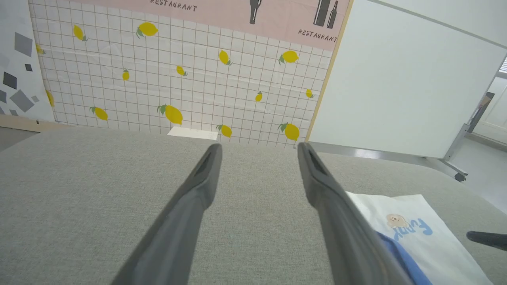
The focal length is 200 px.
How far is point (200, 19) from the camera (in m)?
0.78
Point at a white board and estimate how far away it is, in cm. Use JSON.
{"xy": [414, 70], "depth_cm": 108.9}
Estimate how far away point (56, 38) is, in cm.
77.3
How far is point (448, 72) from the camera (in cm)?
110.5
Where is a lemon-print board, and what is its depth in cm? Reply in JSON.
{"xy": [166, 70], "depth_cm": 86.5}
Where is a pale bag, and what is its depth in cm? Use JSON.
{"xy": [449, 257], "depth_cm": 24.5}
